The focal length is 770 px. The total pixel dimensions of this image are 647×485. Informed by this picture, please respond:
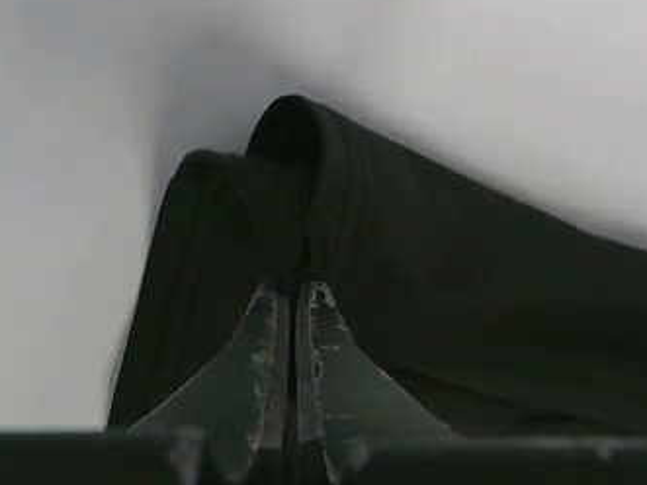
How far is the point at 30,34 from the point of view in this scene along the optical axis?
18.9 centimetres

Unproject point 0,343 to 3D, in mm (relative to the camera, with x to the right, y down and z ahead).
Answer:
(-90, 28, 204)

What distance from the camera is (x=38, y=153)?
19.5 cm

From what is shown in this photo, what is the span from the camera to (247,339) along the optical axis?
110 millimetres

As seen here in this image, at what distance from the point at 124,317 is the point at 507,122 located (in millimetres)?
132

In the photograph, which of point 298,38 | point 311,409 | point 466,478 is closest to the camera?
point 466,478

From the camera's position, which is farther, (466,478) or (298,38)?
(298,38)

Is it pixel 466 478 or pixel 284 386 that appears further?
pixel 284 386

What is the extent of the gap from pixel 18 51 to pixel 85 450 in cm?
18.3

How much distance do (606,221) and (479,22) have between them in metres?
0.083

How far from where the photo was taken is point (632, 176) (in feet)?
0.829

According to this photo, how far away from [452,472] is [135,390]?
195 millimetres

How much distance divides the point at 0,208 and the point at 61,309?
0.033 meters

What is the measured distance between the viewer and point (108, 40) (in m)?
0.195

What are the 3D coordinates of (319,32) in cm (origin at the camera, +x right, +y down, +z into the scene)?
(-0.1, -6.1, 21.1)

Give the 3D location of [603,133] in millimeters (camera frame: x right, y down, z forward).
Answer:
(92, -36, 246)

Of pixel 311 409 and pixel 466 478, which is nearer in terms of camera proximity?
pixel 466 478

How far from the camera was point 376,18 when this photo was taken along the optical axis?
8.48 inches

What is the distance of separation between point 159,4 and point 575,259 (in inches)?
5.16

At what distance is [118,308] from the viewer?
0.211 meters

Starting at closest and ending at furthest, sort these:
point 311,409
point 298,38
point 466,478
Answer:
point 466,478 < point 311,409 < point 298,38

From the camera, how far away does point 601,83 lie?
0.241 metres

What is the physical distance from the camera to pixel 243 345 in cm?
10.7
